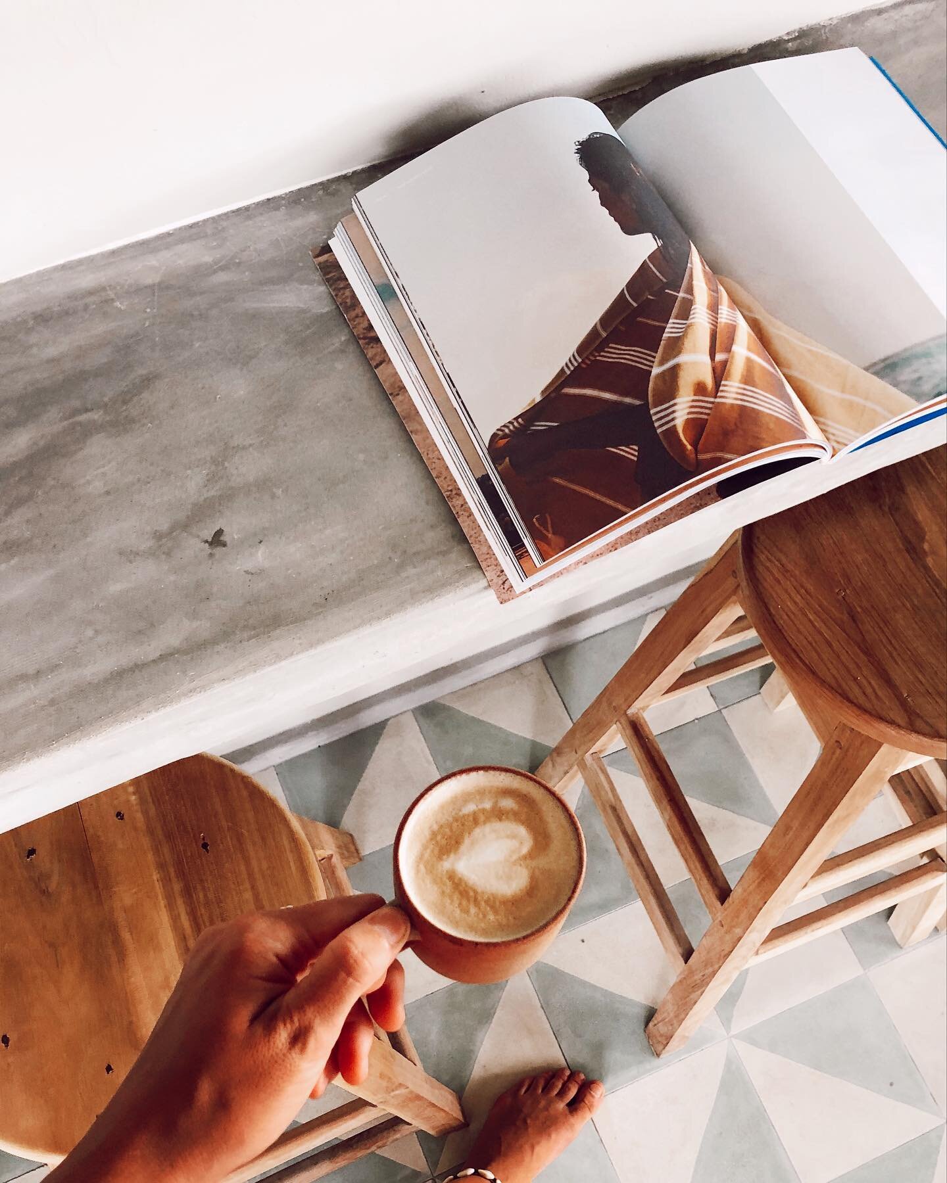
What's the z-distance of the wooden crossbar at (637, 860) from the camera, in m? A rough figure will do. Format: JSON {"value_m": 1.00}
